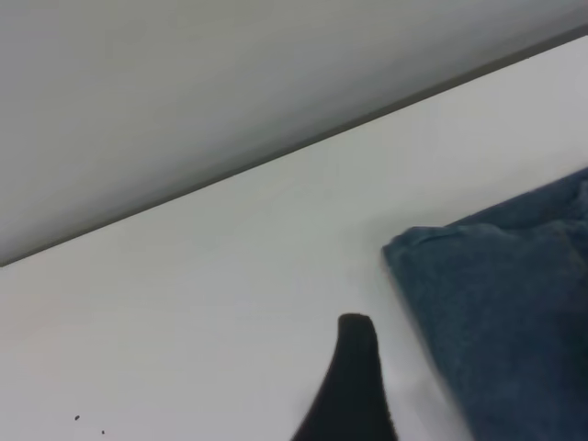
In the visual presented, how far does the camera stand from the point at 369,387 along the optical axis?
96 millimetres

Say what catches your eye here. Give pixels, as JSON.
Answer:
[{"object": "pants", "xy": [515, 304]}]

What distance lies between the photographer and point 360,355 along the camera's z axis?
106mm

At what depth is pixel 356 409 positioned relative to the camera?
89 mm

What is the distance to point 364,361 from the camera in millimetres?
104

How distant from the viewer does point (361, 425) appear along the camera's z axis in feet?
0.276
